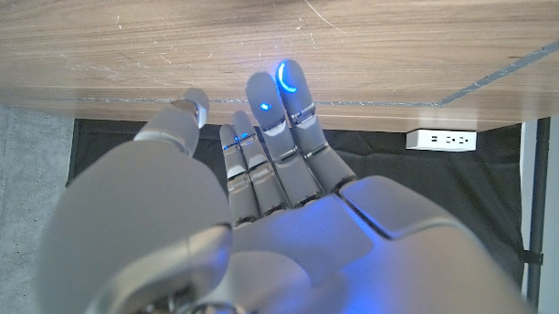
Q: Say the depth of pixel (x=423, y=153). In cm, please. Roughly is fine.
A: Approximately 63 centimeters.
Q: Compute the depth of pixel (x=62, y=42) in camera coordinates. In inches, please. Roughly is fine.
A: About 10 inches from the camera.
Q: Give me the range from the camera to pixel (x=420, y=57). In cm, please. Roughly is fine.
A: 24 centimeters.
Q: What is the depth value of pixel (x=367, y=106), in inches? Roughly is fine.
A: Pixel (x=367, y=106) sits about 17 inches away.
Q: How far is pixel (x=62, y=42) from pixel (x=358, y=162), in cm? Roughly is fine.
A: Somewhere around 67 centimeters.
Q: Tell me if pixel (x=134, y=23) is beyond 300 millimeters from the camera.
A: no
